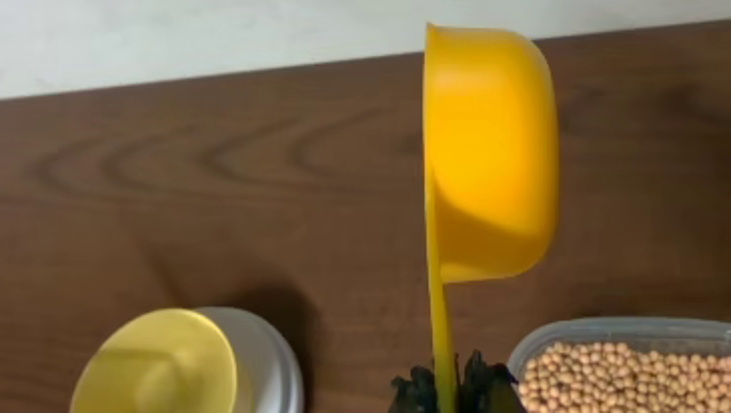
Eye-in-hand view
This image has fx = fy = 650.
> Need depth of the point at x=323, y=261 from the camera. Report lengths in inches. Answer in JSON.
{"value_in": 21.3}
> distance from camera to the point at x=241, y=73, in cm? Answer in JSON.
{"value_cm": 68.2}
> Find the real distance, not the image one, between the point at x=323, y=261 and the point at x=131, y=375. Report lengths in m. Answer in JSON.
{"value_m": 0.162}
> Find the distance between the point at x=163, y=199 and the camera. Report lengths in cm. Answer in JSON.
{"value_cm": 63.0}
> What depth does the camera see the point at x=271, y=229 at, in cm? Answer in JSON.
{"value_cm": 57.2}
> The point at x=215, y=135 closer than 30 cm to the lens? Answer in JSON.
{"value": false}
